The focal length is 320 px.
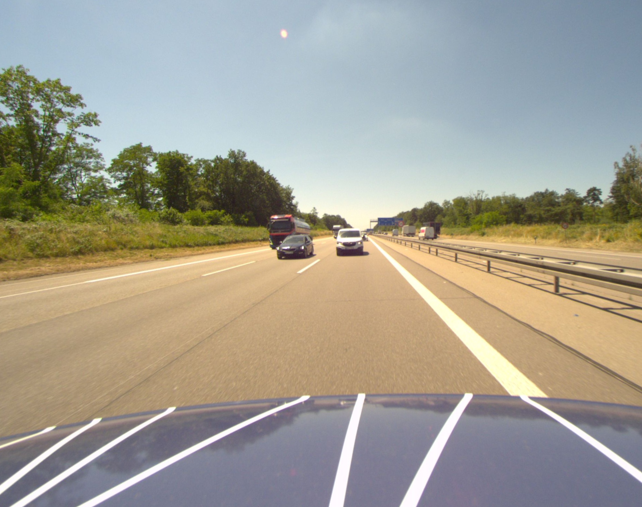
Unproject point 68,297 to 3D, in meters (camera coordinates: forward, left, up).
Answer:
(10.52, 7.30, -1.24)

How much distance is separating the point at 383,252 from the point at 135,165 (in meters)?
63.6

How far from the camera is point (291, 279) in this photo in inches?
462

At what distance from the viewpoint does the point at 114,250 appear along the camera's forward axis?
22.3m

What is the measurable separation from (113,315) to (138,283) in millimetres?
5453

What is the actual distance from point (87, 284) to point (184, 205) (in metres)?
71.3

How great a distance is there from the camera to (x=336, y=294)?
8.57m

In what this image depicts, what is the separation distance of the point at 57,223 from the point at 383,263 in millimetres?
20804

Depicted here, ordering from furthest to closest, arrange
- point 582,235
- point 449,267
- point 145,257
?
point 582,235, point 145,257, point 449,267

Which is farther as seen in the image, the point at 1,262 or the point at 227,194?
the point at 227,194

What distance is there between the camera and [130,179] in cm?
8244

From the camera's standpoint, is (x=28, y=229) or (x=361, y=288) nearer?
(x=361, y=288)

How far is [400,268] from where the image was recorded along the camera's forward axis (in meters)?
13.3

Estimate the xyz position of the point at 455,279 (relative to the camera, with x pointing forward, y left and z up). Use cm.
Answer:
(999, -450, -84)

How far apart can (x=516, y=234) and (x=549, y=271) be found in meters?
50.3

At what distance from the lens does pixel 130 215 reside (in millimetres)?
34348

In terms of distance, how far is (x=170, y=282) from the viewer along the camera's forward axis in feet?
41.3

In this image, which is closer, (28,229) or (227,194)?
(28,229)

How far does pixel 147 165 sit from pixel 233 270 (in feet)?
239

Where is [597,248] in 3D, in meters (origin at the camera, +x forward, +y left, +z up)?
(27.77, -27.28, 0.45)

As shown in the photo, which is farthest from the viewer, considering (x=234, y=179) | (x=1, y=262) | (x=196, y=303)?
(x=234, y=179)

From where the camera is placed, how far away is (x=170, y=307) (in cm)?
816

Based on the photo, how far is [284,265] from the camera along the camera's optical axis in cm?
1675
